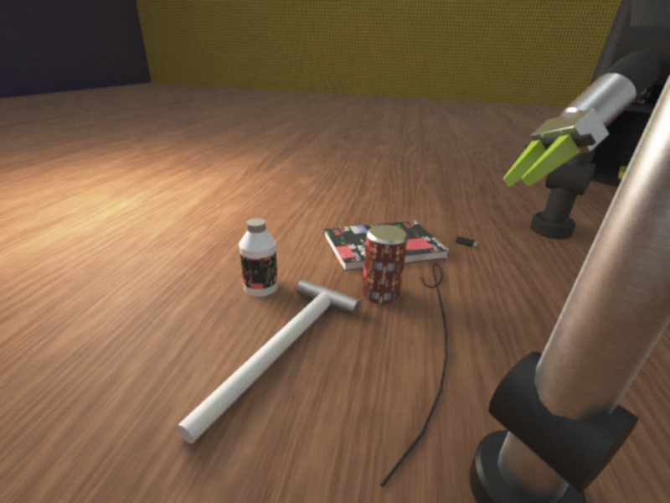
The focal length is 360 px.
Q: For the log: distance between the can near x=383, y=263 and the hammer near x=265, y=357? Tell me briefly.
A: The estimated distance from the hammer near x=265, y=357 to the can near x=383, y=263 is 0.229 metres.
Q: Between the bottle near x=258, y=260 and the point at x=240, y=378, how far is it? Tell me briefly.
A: A string stretched from the point at x=240, y=378 to the bottle near x=258, y=260 would measure 0.206 metres.
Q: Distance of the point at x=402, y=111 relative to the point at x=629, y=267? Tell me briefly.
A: Going straight from the point at x=629, y=267 to the point at x=402, y=111 covers 2.675 metres.
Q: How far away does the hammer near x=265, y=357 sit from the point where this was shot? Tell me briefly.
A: The z-distance from the camera to the hammer near x=265, y=357 is 0.471 metres.
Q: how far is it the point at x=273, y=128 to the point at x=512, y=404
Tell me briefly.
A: The estimated distance from the point at x=512, y=404 to the point at x=273, y=128 is 1.881 metres.
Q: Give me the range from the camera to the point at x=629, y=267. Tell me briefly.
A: The point at x=629, y=267 lies at roughly 0.218 metres from the camera.
